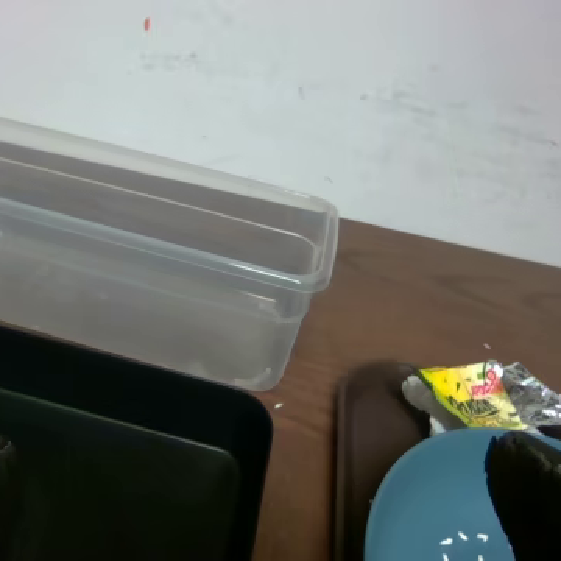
[request] Sideways distance, fingertips to the blue bowl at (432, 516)?
[reply] right by 9.0cm
[request] How far do you have to raise or lower the gripper, in its own frame, to point straight at the blue bowl?
[reply] down by 14.2cm
[request] Give the along-axis distance from the fingertip plane to the blue bowl.
[reply] 10.2cm
